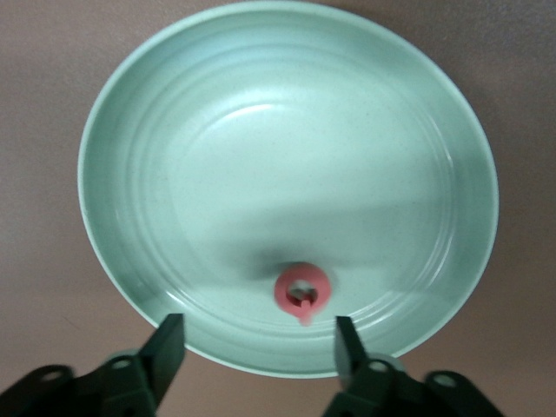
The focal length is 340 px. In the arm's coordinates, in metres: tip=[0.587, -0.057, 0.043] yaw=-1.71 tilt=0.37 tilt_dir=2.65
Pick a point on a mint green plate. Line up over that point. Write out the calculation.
Mint green plate: at (156, 114)
Where the gripper would land: (272, 287)
Gap right in the image ~ -0.052 m
Gap up in the image ~ 0.101 m
Image right, in the arm's axes = (cos(yaw), sin(yaw)) = (cos(-1.71), sin(-1.71)) = (-0.139, -0.990)
Image up, in the arm's axes = (-sin(yaw), cos(yaw)) = (0.990, -0.139)
Move = gap right * image right + gap up * image up = -0.052 * (-0.139, -0.990) + 0.101 * (0.990, -0.139) = (0.107, 0.037) m
Target = tip + move = (0.587, -0.057) + (0.107, 0.037) = (0.694, -0.020) m
Distance to move = sqrt(0.107**2 + 0.037**2) = 0.113 m
Lined up before the move (within 0.02 m)? 0.113 >= 0.02, so no
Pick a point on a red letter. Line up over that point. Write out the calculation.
Red letter: at (302, 292)
Where the gripper would land: (272, 287)
Gap right in the image ~ 0.019 m
Gap up in the image ~ -0.002 m
Image right, in the arm's axes = (cos(yaw), sin(yaw)) = (cos(-1.71), sin(-1.71)) = (-0.139, -0.990)
Image up, in the arm's axes = (-sin(yaw), cos(yaw)) = (0.990, -0.139)
Move = gap right * image right + gap up * image up = 0.019 * (-0.139, -0.990) + (-0.002) * (0.990, -0.139) = (-0.005, -0.019) m
Target = tip + move = (0.587, -0.057) + (-0.005, -0.019) = (0.582, -0.076) m
Distance to move = sqrt((-0.005)**2 + (-0.019)**2) = 0.01965 m
Lined up before the move (within 0.02 m)? 0.01965 < 0.02, so yes
